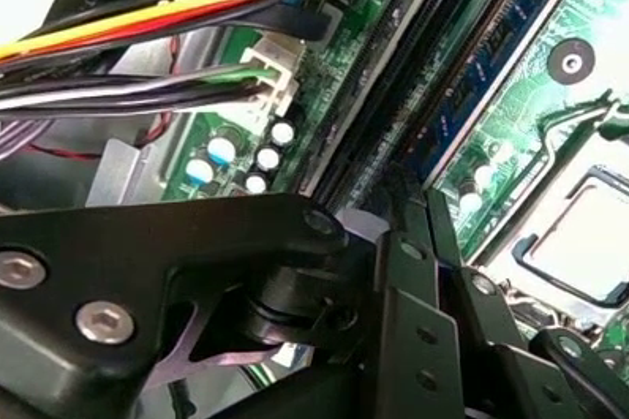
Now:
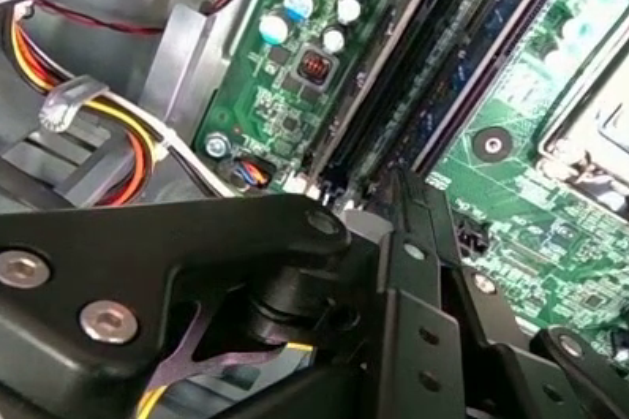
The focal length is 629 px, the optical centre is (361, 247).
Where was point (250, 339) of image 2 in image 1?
on the gripper
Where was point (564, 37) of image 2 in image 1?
[481, 176]
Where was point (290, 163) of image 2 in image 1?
hidden
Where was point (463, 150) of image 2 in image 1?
hidden
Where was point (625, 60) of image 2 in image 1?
[538, 199]
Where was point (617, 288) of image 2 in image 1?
hidden
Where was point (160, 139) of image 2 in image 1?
hidden
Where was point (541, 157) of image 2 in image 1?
hidden
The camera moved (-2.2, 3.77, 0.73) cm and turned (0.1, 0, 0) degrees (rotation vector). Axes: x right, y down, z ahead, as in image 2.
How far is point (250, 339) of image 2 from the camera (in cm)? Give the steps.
Match in image 1: it moves with the camera, so can't triangulate
Depth by eye ~ 11.1 cm
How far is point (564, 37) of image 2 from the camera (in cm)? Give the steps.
Match in image 1: (481, 176)
Lens distortion: small
Without the rotation = (481, 176) rotated by (-0.1, 0, 0) degrees = (481, 177)
Disparity in y = 177 - 37 = 140 px
Pixels from centre = 177 - 247 = -70 px
Depth = (focal length * move down - pixels from centre * move ahead) / disparity = (629 * 3.77 - (-70) * 0.73) / 140 = (2371.33 - (-51.1)) / 140 = 2422.43 / 140 = 17.3 cm
